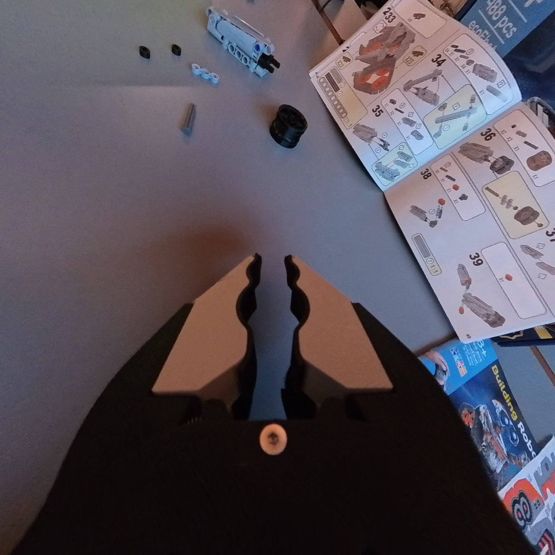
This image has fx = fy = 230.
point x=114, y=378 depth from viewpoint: 0.07 m.
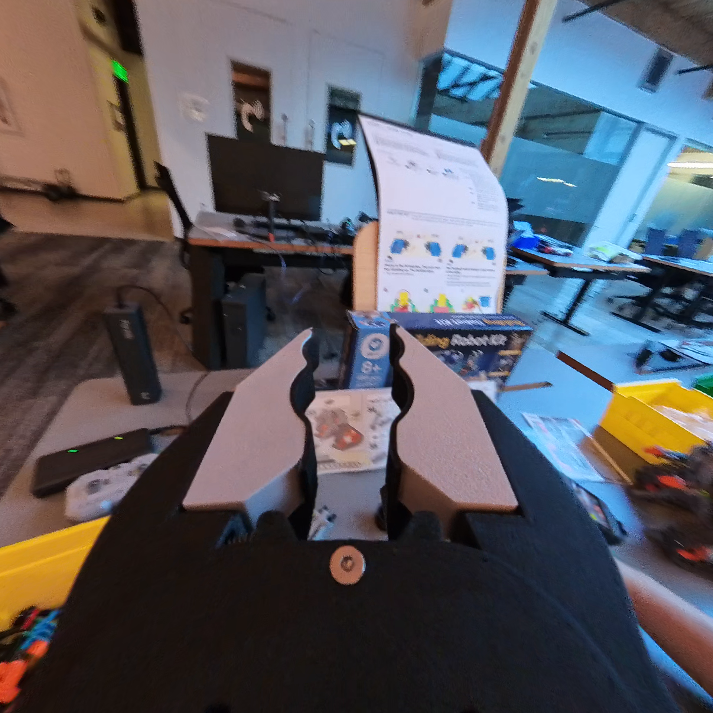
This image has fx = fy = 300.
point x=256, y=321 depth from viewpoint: 1.84 m.
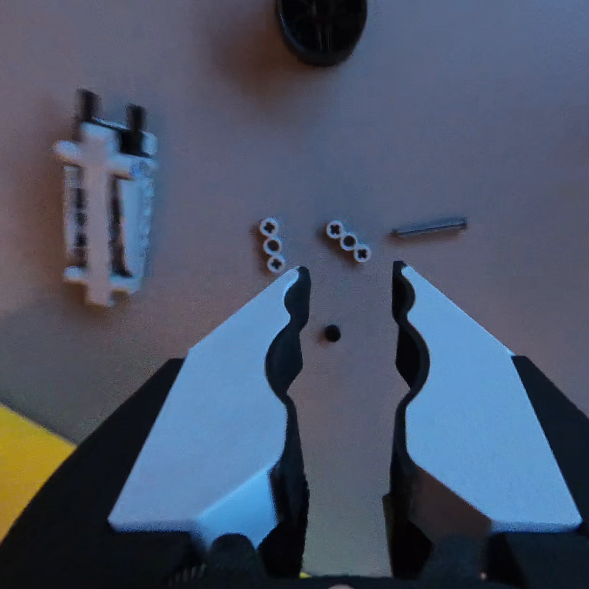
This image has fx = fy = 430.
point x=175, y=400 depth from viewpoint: 0.09 m.
